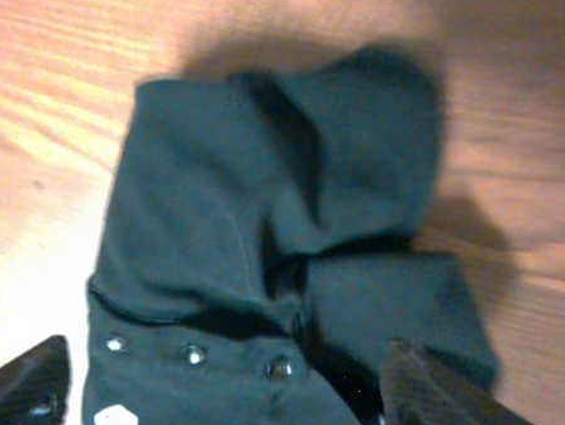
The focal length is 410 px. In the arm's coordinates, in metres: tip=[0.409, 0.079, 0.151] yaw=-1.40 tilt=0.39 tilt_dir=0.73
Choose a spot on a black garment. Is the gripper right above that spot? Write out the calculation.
Black garment: at (260, 269)
Going straight down, the gripper lands at: (274, 272)
Gap right in the image: about -0.006 m
Gap up in the image: about 0.003 m
Image right, in the arm's axes = (cos(yaw), sin(yaw)) = (cos(-1.40), sin(-1.40)) = (0.170, -0.985)
Image up, in the arm's axes = (-sin(yaw), cos(yaw)) = (0.985, 0.170)
Move = gap right * image right + gap up * image up = -0.006 * (0.170, -0.985) + 0.003 * (0.985, 0.170) = (0.002, 0.006) m
Goal = tip + move = (0.409, 0.079) + (0.002, 0.006) = (0.411, 0.085) m
Length of the move = sqrt(0.002^2 + 0.006^2) = 0.006 m
Lined up (within 0.02 m)? 0.006 < 0.02, so yes
